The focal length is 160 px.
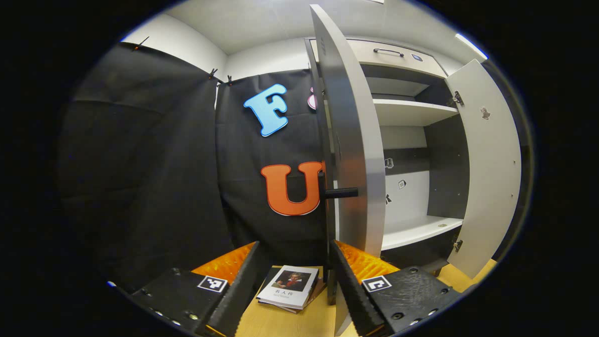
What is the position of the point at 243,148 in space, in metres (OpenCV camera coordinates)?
(-0.292, -0.118, 0.800)

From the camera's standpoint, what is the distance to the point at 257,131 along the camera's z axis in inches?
31.67

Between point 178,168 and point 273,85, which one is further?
point 273,85

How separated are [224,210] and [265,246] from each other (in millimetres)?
326

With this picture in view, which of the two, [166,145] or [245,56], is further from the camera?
[245,56]

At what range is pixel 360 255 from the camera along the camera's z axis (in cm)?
10.6

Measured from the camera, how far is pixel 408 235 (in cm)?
37.7

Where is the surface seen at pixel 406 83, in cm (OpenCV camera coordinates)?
(40.7, -37.2, 42.6)

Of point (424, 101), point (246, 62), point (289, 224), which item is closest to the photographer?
point (424, 101)

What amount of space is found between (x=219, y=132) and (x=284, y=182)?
0.479 m

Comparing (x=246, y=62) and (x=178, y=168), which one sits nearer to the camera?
(x=178, y=168)

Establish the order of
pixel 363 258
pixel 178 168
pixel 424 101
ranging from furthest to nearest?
pixel 178 168 > pixel 424 101 > pixel 363 258

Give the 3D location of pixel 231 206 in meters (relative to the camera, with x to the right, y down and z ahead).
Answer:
(-0.368, 0.231, 0.790)

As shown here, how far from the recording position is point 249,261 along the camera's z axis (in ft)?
0.340

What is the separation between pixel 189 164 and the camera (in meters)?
0.627

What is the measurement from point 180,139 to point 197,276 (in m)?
0.747

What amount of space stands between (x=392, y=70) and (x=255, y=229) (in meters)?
0.980

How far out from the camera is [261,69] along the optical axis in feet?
3.119

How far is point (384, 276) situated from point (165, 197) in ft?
2.424

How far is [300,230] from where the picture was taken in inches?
30.68

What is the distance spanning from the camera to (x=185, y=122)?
609 millimetres

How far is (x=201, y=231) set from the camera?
62.0cm

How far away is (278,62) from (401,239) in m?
1.344
